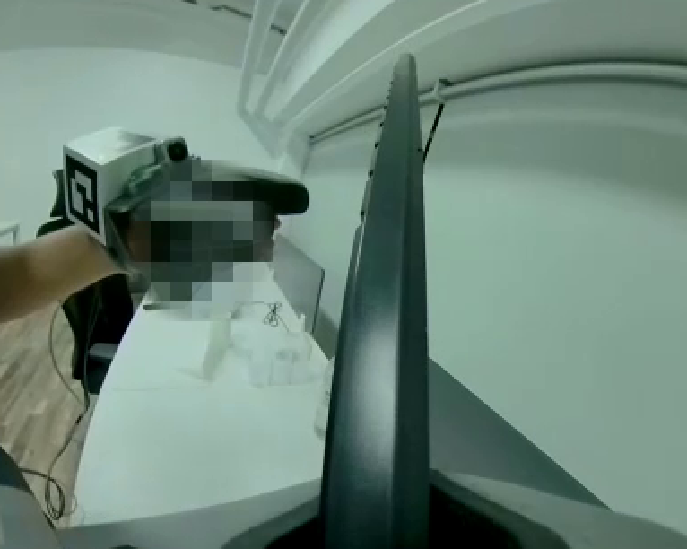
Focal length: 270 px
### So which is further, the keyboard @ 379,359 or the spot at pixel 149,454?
spot at pixel 149,454

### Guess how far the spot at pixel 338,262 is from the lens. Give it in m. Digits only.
1.354

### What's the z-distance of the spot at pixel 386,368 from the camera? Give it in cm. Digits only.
7.4

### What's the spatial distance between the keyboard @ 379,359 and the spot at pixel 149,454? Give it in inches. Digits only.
20.9

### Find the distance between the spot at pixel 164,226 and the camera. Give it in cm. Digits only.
17.1

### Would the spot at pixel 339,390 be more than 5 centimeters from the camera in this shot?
yep

